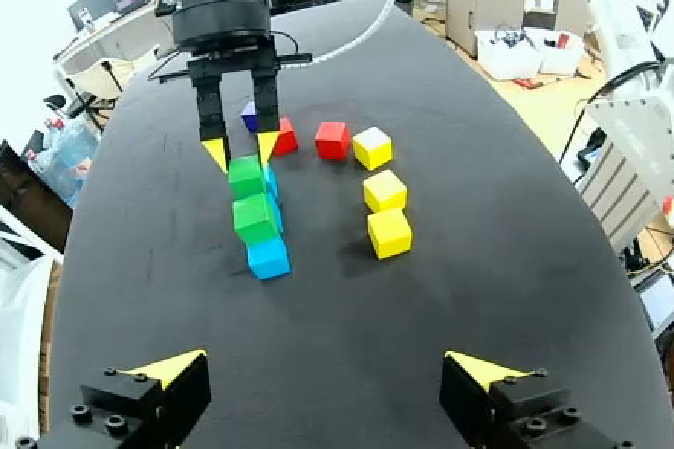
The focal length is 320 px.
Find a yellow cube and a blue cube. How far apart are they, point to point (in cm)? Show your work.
Yellow cube: at (392, 235), depth ≈ 26.4 cm
Blue cube: at (269, 255), depth ≈ 27.4 cm
Gap across the image ≈ 10.4 cm
Depth gap = 27.4 − 26.4 = 1.0 cm
Total distance = √(gap across the image² + depth gap²) = √(10.4² + 1.0²) = 10.4 cm
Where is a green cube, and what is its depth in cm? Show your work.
Location: (255, 225)
Edges: (246, 197), (261, 242)
Size in pixels = √((261 − 246)² + (242 − 197)²) = 47 px
Actual size ≈ 4.1 cm
Distance from the camera = focal length × actual size / size in pixels = 320 × 4.1 / 47 = 27.9 cm
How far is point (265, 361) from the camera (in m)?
0.26
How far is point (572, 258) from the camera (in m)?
0.25
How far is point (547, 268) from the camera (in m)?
0.25
